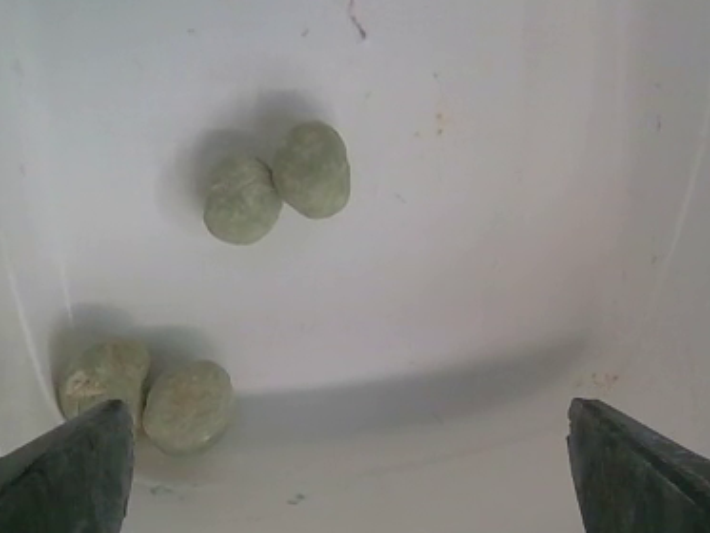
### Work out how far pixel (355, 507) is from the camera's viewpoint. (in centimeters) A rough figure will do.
26cm.

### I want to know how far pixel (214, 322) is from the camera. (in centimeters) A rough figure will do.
27cm from the camera.

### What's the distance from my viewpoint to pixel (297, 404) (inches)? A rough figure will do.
11in, roughly.

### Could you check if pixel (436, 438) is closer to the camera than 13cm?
Nope.

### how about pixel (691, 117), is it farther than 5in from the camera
Yep.

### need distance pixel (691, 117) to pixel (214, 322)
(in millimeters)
My estimate is 204mm.

